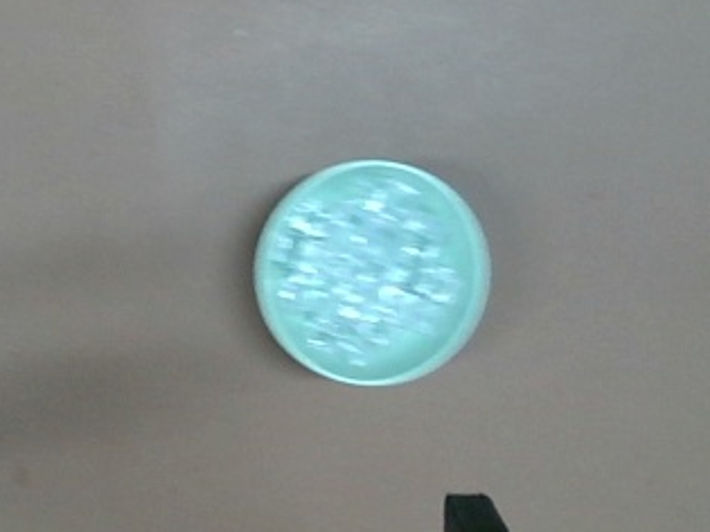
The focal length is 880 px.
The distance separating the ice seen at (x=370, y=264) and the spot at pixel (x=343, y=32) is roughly 15 cm.
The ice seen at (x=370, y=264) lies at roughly 55 cm from the camera.
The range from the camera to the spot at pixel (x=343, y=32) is 55 cm.
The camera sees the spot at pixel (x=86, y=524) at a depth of 58 cm.
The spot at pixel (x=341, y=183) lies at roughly 53 cm from the camera.
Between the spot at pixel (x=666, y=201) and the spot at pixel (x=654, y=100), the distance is 7 cm.
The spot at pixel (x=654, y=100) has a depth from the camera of 59 cm.
